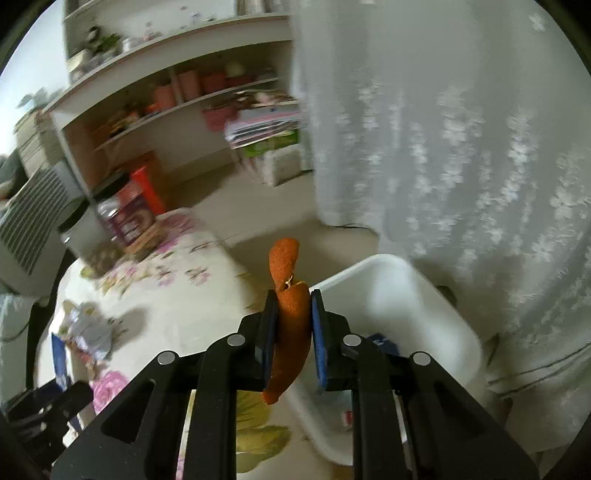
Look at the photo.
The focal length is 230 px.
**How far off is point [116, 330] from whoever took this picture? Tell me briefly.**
The depth is 27.0 centimeters.

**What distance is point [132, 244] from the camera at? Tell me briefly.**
The depth is 35.3 centimeters.

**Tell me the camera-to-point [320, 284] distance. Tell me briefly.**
It's about 29.6 centimeters away.

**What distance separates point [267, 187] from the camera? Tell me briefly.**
Around 99.3 centimeters.

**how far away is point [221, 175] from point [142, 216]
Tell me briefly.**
It's about 86.7 centimeters.

